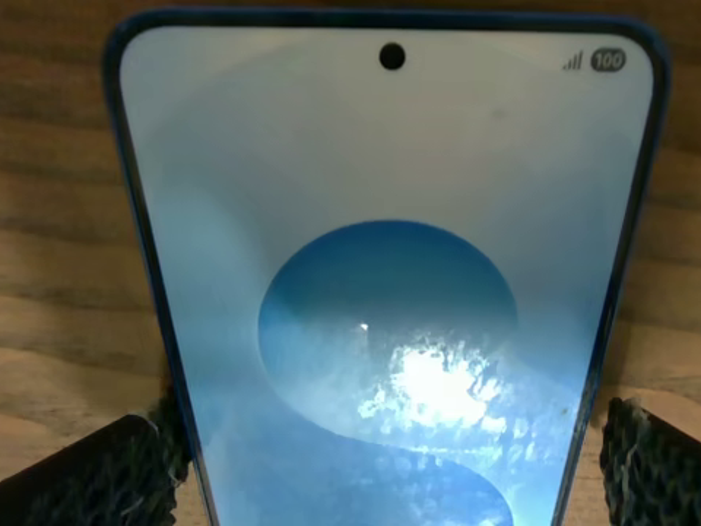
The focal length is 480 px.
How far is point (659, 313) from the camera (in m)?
0.091
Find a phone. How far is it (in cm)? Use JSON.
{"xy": [387, 159], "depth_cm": 6.9}
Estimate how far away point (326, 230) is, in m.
0.073
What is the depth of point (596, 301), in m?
0.080
